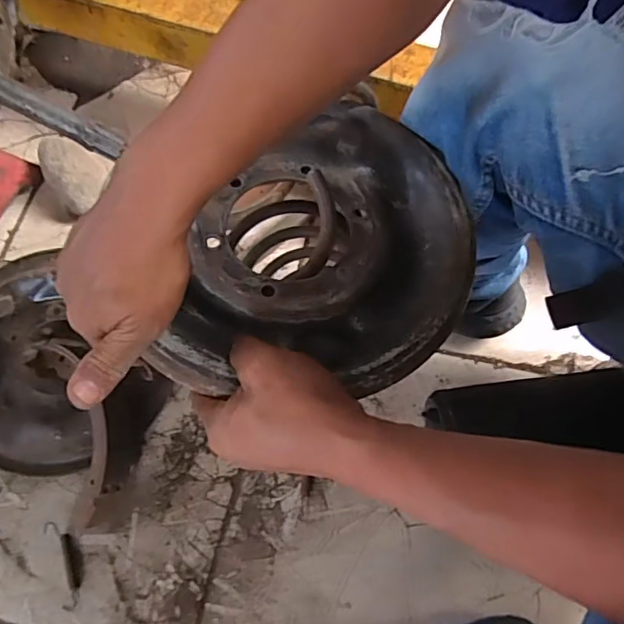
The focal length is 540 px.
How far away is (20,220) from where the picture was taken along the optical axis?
0.761 m

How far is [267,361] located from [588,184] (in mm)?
212

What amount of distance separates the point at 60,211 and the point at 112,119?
184mm

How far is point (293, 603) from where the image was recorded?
578 mm

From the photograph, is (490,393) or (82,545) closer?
(490,393)

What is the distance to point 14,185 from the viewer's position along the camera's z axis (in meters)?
0.756

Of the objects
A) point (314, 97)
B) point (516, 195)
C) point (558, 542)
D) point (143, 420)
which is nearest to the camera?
point (558, 542)

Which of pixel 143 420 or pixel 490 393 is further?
pixel 143 420

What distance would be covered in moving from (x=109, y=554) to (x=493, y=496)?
49.4 cm

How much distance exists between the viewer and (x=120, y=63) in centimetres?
88.9

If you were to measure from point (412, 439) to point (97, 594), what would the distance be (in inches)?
18.64

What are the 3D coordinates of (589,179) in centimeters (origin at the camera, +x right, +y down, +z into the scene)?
(16.1, -7.7, 31.5)

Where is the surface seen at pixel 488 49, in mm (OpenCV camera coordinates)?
(99, -148, 307)

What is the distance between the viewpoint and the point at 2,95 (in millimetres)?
507

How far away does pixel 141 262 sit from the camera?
0.299 metres

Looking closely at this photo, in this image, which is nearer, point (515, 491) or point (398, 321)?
point (515, 491)

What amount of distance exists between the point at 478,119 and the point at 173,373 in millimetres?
241

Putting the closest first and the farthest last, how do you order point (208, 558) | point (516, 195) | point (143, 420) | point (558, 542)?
point (558, 542) → point (516, 195) → point (208, 558) → point (143, 420)

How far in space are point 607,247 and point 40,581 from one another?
2.089 feet

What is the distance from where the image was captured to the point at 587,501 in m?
0.249

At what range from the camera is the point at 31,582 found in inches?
23.26

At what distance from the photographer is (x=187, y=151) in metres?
0.292

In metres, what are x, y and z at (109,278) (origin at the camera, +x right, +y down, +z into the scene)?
(-0.110, -0.018, 0.296)
